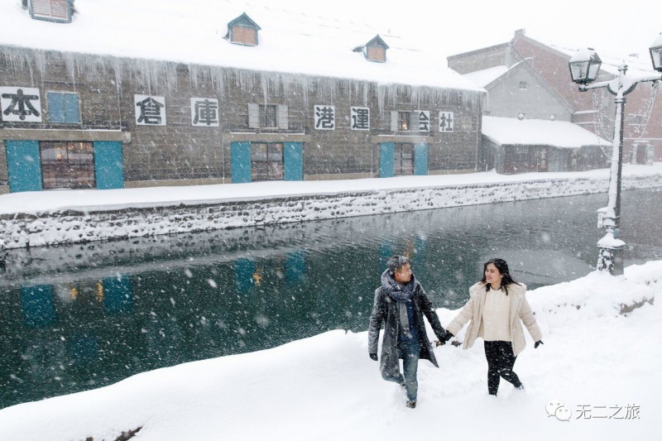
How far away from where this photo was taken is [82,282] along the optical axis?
8.95m

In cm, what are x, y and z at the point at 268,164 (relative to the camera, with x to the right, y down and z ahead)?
(-287, -258, 1959)

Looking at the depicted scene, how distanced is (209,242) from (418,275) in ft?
20.7

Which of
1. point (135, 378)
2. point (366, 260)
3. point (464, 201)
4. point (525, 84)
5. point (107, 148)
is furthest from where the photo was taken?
point (525, 84)

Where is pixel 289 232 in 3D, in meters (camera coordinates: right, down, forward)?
(-1.35, 0.40, 13.83)

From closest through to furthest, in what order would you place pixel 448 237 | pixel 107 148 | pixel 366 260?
pixel 366 260 → pixel 448 237 → pixel 107 148

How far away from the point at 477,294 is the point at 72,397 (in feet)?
11.4

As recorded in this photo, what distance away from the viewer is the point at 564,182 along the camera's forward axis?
24016 mm

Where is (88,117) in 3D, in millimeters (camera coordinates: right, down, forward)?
(-8826, -3741, 15555)

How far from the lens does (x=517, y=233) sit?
13.8 m

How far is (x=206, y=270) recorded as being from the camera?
9734mm

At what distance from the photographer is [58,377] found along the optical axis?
5.31 metres

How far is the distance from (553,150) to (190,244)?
26365 millimetres

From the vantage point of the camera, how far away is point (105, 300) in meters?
7.96

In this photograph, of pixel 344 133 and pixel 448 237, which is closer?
pixel 448 237

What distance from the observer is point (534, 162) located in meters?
28.2

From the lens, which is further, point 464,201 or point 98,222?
point 464,201

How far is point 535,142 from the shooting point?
27391mm

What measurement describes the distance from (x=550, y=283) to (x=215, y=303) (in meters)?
6.62

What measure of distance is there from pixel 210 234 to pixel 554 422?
11460 mm

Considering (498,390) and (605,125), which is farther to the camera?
(605,125)

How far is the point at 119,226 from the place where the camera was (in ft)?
41.6

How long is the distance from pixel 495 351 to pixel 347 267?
616cm
